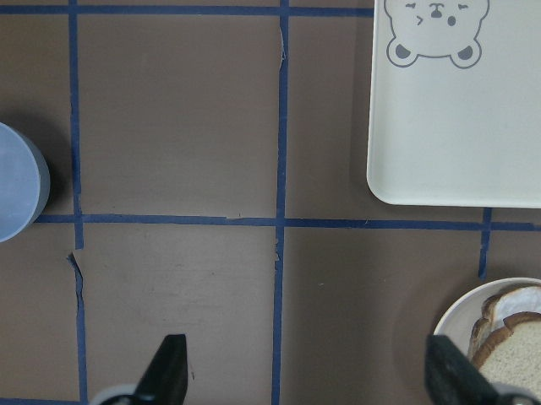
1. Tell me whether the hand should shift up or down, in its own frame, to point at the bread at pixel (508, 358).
down
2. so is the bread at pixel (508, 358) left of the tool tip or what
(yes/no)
no
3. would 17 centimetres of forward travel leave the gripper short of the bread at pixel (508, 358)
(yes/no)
yes
